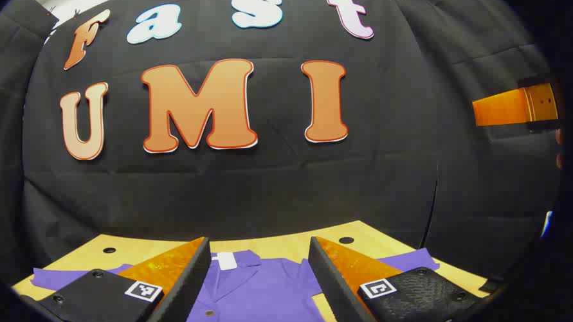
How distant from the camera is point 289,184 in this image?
70.6cm

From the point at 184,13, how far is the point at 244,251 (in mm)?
1091

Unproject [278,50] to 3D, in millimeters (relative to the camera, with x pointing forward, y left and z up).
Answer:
(640, 15, 447)

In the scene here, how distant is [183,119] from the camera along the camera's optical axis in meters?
0.593

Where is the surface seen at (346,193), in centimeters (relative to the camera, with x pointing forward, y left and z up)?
(76.2, -23.2, -14.4)

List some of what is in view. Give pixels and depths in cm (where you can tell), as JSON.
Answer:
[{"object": "white tag", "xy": [226, 261], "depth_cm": 58.4}, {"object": "purple garment", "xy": [256, 305]}, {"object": "table", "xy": [289, 244], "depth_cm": 73.0}]

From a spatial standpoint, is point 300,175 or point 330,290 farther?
point 300,175

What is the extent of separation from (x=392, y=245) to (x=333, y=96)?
2.118 ft

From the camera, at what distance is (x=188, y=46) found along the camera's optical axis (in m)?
0.575

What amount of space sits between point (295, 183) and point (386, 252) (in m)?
0.434

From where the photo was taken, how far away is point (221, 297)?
389 mm

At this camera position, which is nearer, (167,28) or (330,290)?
(330,290)

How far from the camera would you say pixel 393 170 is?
28.41 inches

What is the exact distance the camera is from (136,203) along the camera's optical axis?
1.948ft

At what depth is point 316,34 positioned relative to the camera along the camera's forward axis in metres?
0.664

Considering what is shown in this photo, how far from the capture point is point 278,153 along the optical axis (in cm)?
67.5

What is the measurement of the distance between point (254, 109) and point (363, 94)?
16.84 inches
